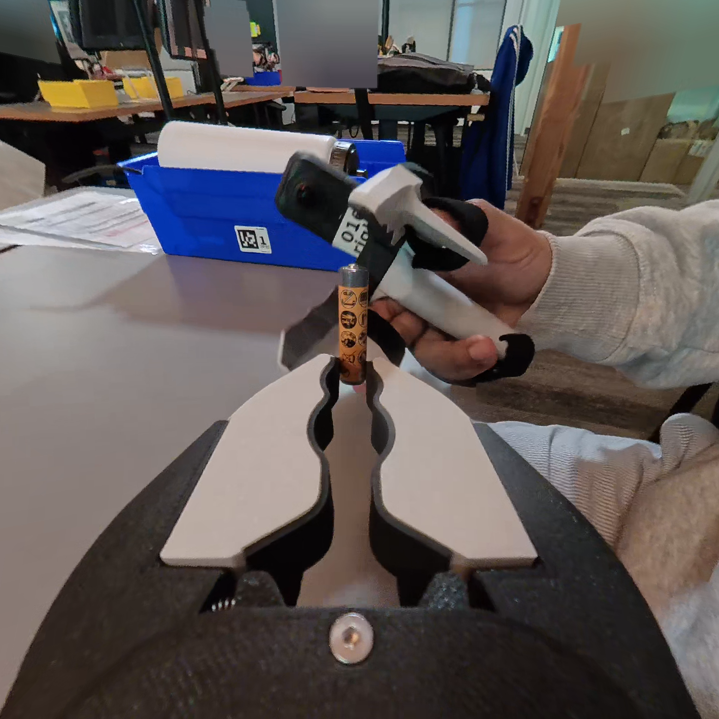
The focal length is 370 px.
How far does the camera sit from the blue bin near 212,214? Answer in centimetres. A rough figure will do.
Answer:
about 43 cm
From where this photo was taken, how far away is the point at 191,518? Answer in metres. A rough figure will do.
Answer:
about 0.07 m
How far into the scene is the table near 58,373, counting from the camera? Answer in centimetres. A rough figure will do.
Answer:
about 30 cm
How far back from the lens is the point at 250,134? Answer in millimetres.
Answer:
about 394 mm
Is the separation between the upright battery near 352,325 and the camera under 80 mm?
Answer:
no
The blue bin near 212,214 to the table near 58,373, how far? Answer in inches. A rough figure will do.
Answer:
about 9 in
